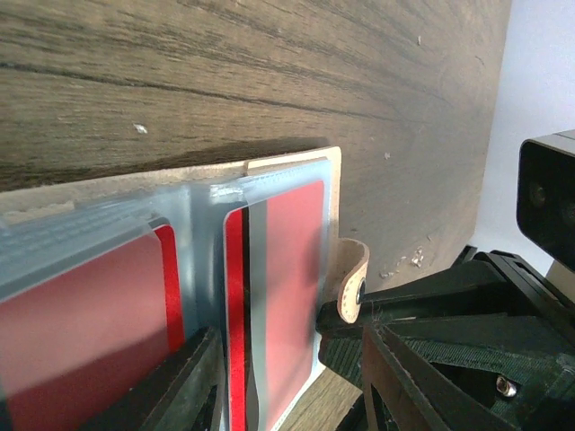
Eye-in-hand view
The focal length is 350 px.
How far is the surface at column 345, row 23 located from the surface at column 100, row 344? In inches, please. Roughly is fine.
5 in
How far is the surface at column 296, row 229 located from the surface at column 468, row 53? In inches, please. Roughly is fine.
13 in
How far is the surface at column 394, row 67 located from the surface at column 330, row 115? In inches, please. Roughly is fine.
3 in
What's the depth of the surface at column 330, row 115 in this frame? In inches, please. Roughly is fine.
6 in
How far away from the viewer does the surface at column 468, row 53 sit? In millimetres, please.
337 mm
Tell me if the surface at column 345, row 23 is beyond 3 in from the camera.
yes
